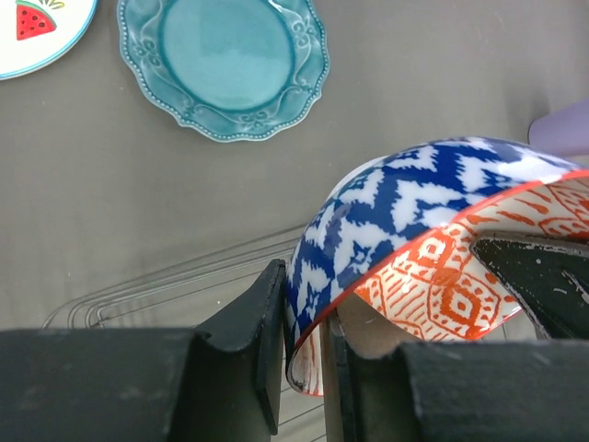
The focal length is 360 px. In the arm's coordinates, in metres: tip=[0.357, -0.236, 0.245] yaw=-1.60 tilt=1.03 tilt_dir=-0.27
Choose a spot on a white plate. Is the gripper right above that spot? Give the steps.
White plate: at (40, 29)
Spot straight below the gripper: (221, 264)
Offset right in the image ~ -0.164 m
Offset up in the image ~ 0.201 m
Image right, in the arm's axes = (cos(yaw), sin(yaw)) = (cos(-1.60), sin(-1.60)) = (-0.029, -1.000)
Image up, in the arm's axes = (-sin(yaw), cos(yaw)) = (1.000, -0.029)
Move = offset right * image right + offset up * image up = -0.164 * (-0.029, -1.000) + 0.201 * (1.000, -0.029) = (0.206, 0.158) m
Target = tip + move = (0.357, -0.236) + (0.206, 0.158) = (0.563, -0.078) m
Length of the move = sqrt(0.206**2 + 0.158**2) = 0.260 m
Lined up (within 0.02 m)? 0.260 >= 0.02, so no
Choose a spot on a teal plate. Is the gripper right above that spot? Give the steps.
Teal plate: at (237, 68)
Spot straight below the gripper: (221, 264)
Offset right in the image ~ 0.008 m
Offset up in the image ~ 0.199 m
Image right, in the arm's axes = (cos(yaw), sin(yaw)) = (cos(-1.60), sin(-1.60)) = (-0.029, -1.000)
Image up, in the arm's axes = (-sin(yaw), cos(yaw)) = (1.000, -0.029)
Move = offset right * image right + offset up * image up = 0.008 * (-0.029, -1.000) + 0.199 * (1.000, -0.029) = (0.199, -0.014) m
Target = tip + move = (0.357, -0.236) + (0.199, -0.014) = (0.556, -0.250) m
Length of the move = sqrt(0.199**2 + (-0.014)**2) = 0.199 m
Lined up (within 0.02 m)? 0.199 >= 0.02, so no
